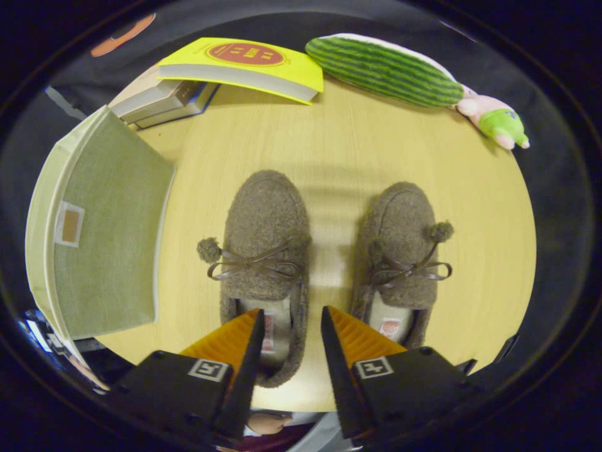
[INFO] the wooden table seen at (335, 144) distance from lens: 263 millimetres
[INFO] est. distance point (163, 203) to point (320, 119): 277 millimetres
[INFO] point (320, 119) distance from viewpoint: 276 millimetres
